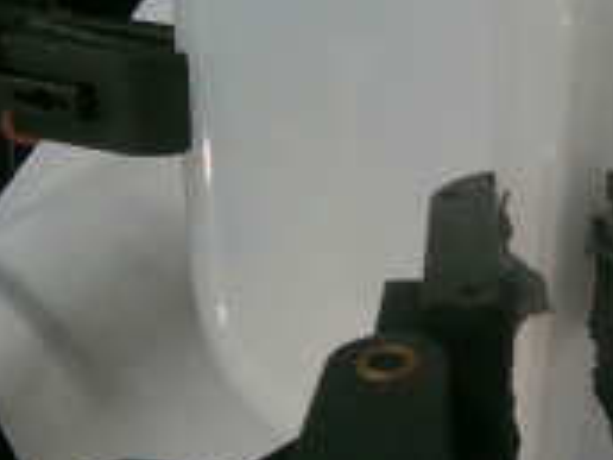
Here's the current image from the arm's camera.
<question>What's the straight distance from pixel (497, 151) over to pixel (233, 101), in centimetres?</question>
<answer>Roughly 9.0 cm in a straight line.</answer>
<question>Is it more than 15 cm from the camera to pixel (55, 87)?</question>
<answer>yes</answer>
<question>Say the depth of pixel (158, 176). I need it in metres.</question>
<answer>It's roughly 0.381 m from the lens.</answer>
